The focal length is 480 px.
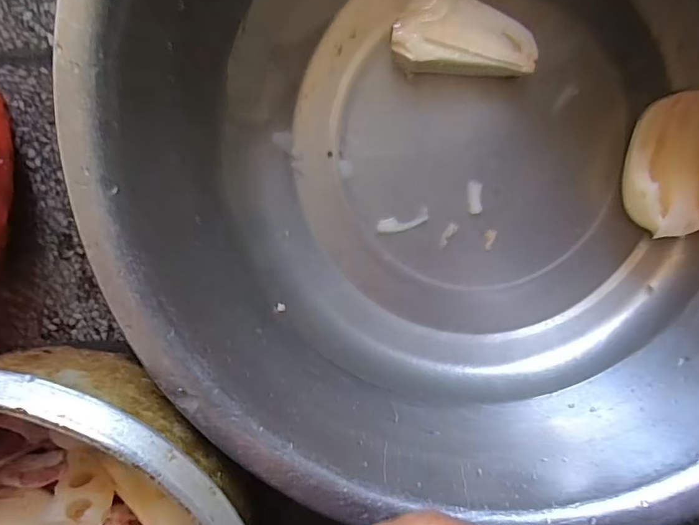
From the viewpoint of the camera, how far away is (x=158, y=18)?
241 mm

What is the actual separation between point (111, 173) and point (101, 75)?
4.3 cm

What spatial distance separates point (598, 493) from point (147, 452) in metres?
0.24

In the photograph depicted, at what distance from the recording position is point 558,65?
1.038 feet

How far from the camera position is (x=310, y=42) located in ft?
1.06

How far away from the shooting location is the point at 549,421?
320 mm

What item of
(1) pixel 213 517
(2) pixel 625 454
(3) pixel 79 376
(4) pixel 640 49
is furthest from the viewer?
(4) pixel 640 49

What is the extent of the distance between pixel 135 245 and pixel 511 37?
250mm

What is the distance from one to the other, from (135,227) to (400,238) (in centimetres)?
17.2

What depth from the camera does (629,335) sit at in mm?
336

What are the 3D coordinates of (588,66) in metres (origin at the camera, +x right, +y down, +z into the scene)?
(0.159, -0.130, 0.319)

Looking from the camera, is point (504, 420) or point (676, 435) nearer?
point (676, 435)

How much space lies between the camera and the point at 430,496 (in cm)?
26.5

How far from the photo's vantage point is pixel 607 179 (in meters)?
0.33

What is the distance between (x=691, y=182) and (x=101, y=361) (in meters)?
0.38

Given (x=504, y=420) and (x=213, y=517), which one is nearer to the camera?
(x=213, y=517)

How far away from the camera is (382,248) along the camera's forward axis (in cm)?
33.9

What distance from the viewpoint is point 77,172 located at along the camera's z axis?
222 mm

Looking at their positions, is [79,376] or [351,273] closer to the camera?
[79,376]

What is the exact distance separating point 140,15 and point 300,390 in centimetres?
21.3

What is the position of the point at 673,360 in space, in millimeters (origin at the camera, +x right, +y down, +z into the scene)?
(217, 66, 314)

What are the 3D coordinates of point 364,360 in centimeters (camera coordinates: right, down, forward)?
(1.1, 6.9, 33.7)

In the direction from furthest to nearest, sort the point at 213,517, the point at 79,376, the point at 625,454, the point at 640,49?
the point at 640,49 > the point at 625,454 > the point at 79,376 > the point at 213,517
